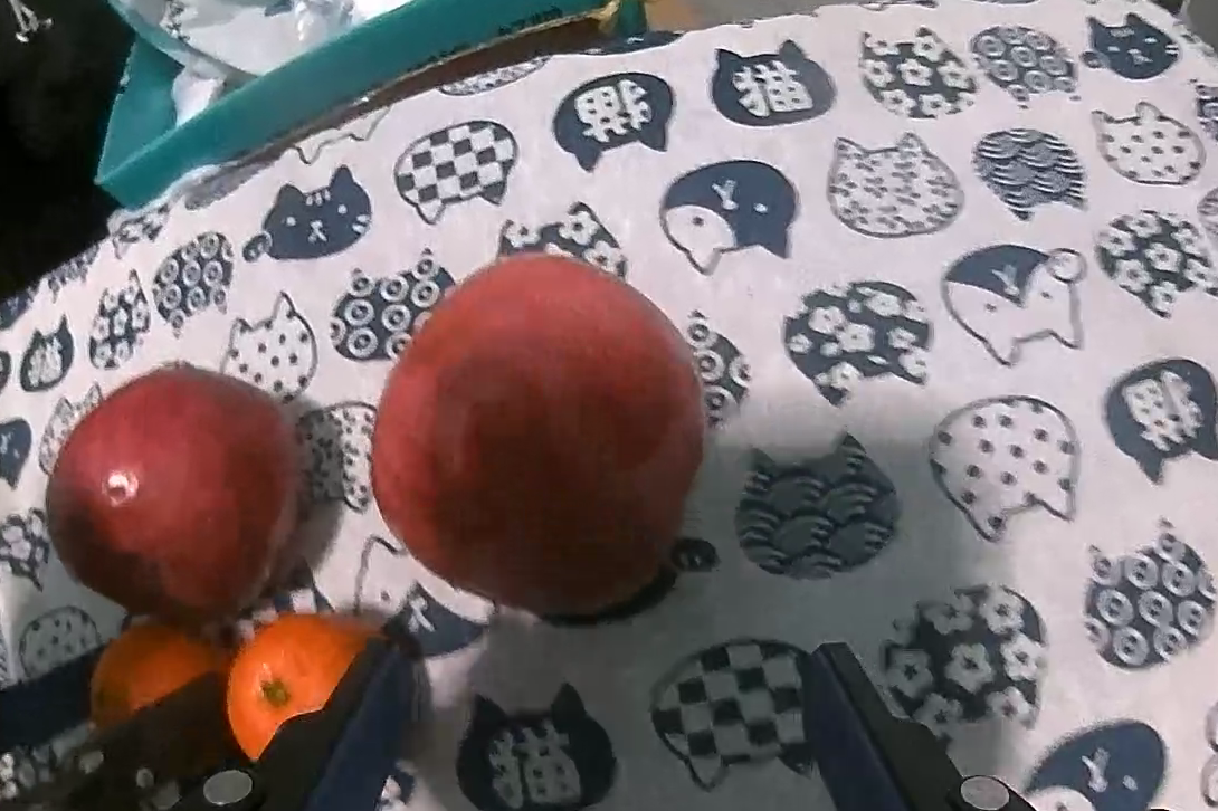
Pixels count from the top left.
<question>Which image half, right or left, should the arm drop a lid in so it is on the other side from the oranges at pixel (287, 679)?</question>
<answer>right</answer>
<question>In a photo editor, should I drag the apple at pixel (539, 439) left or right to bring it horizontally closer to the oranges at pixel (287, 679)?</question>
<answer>left</answer>
